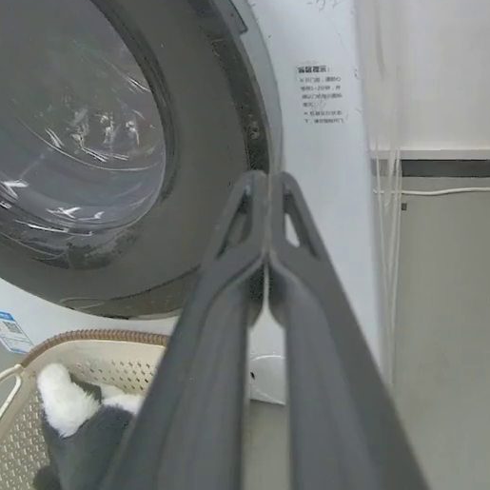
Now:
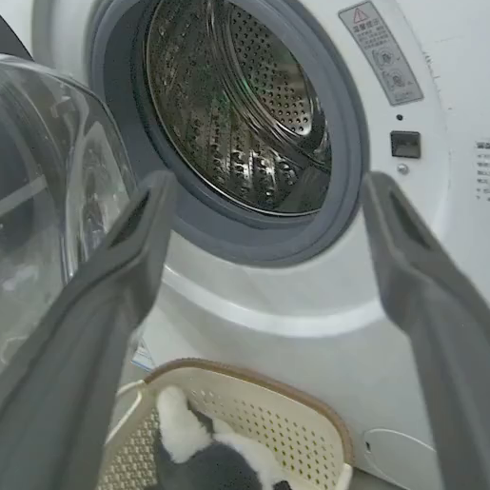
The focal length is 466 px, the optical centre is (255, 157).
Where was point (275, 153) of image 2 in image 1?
[136, 113]
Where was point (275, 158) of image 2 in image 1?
[137, 117]
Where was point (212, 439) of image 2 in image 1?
[101, 404]
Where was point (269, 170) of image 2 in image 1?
[133, 129]
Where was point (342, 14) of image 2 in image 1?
out of view
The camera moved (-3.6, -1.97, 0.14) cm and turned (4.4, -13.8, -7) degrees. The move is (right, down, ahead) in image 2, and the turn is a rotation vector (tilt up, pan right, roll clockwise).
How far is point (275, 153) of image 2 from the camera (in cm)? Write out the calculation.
Match in image 1: (136, 113)
Lens distortion: small
With the camera's turn undone = (136, 113) rotated by (-4.4, 13.8, 7) degrees = (255, 143)
Parallax in x = 255 - 275 = -20 px
Pixels from centre = 255 - 255 = 0 px
Depth = (focal length · move right - pixels from centre · move ahead) / parallax = (466 · (-3.6) - 0 · 0.14) / (-20) = (-1677.6 - 0) / (-20) = -1677.6 / (-20) = 83.9 cm
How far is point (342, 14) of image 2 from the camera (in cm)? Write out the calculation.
Match in image 1: out of view, so can't triangulate
Depth by eye ≈ 33.8 cm
